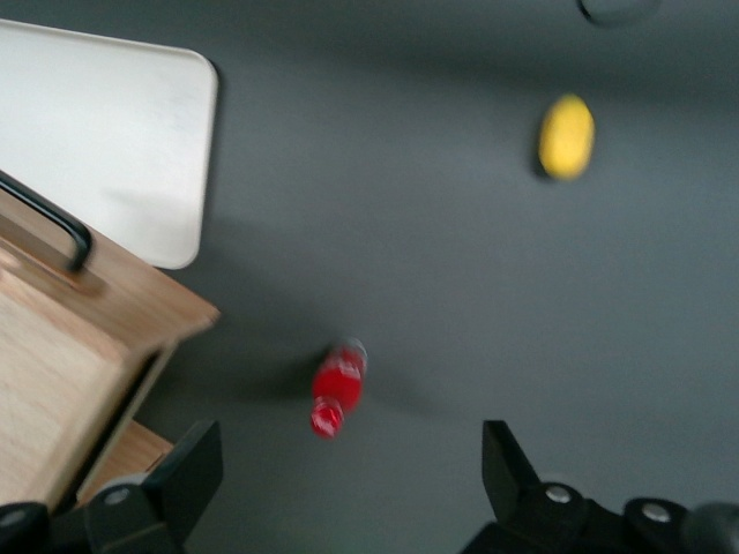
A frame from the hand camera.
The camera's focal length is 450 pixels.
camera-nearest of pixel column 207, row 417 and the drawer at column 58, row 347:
the drawer at column 58, row 347
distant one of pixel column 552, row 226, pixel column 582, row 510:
pixel column 552, row 226
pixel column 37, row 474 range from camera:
258 millimetres
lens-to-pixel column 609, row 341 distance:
577 millimetres
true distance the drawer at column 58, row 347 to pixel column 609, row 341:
587 millimetres
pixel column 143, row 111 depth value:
560 millimetres
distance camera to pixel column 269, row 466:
619 millimetres
